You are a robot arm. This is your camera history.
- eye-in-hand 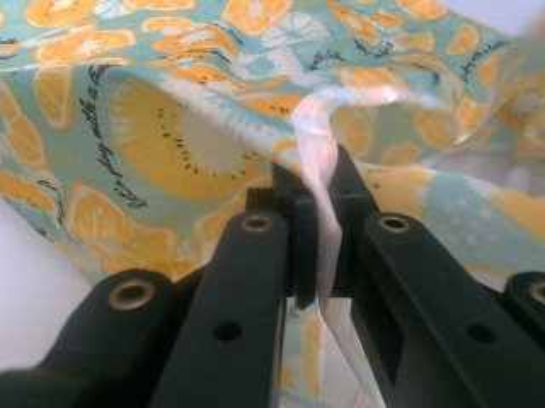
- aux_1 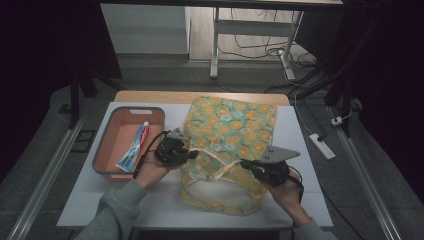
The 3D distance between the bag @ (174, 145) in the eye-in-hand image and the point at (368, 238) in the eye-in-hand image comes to 3.2 inches.
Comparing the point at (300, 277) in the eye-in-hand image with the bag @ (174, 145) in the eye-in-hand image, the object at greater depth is the bag @ (174, 145) in the eye-in-hand image.
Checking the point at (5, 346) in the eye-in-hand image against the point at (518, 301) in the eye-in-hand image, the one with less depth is the point at (518, 301) in the eye-in-hand image.
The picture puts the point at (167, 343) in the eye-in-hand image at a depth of 2.4 inches.
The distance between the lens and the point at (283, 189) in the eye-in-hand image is 3.6 inches.
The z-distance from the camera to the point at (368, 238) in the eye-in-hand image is 3.0 inches.
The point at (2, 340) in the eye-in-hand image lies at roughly 6.7 inches from the camera.
